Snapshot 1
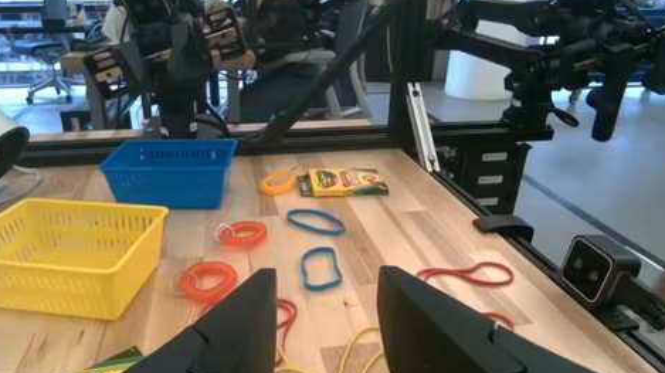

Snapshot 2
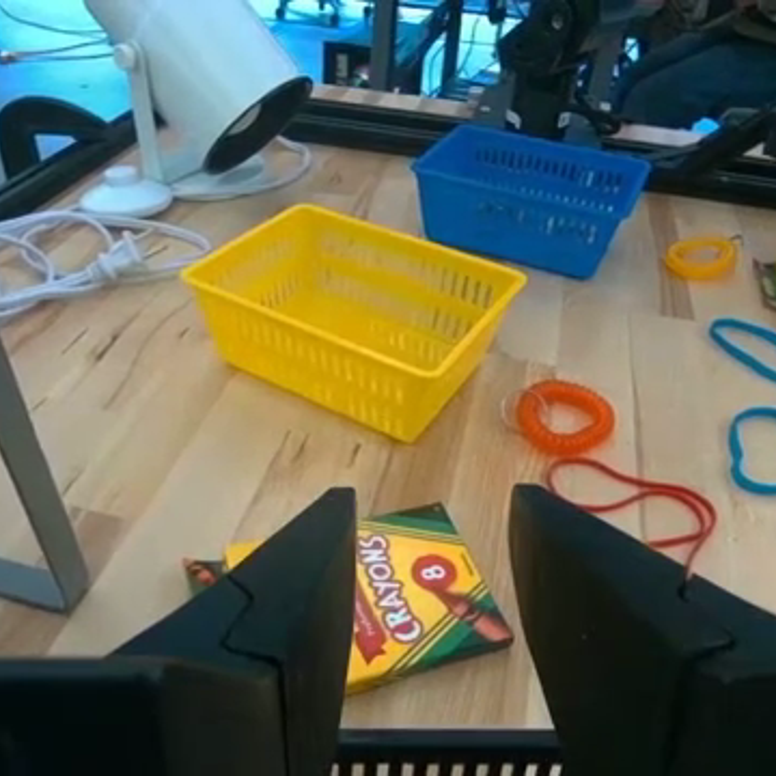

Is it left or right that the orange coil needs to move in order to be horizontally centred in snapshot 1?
Right

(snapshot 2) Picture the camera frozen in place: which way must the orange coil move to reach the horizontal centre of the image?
Left

